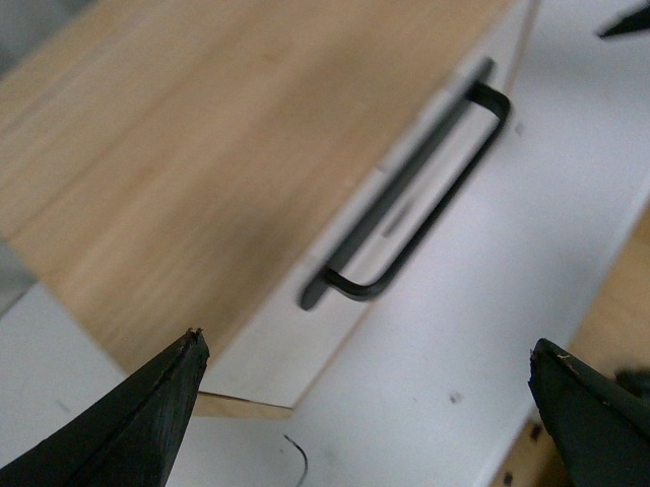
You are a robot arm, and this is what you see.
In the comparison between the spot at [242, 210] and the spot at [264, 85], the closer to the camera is the spot at [242, 210].
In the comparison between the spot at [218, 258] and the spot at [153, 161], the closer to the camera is the spot at [218, 258].
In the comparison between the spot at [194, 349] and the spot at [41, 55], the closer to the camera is the spot at [194, 349].
